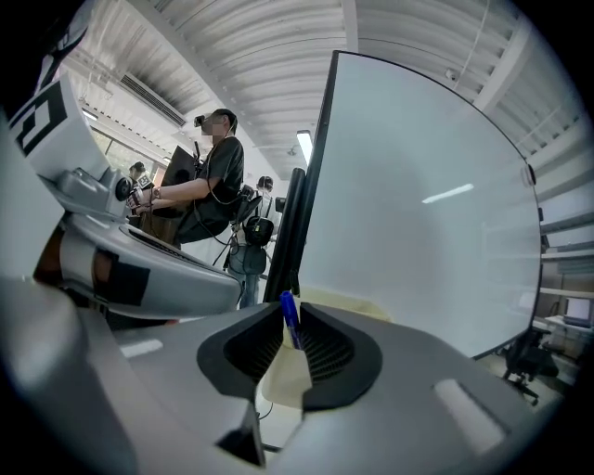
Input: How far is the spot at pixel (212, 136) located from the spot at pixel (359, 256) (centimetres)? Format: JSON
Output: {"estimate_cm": 89.8}
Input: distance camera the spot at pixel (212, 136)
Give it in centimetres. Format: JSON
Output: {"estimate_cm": 60.9}
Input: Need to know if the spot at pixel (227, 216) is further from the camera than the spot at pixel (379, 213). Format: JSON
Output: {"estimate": true}
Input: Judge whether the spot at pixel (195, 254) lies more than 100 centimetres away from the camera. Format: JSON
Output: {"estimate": false}
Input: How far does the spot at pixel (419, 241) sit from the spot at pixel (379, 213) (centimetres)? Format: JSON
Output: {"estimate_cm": 8.4}
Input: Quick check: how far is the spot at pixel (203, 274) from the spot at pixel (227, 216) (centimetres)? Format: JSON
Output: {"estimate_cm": 67.6}
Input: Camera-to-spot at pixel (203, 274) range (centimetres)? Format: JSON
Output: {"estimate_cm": 7.5}
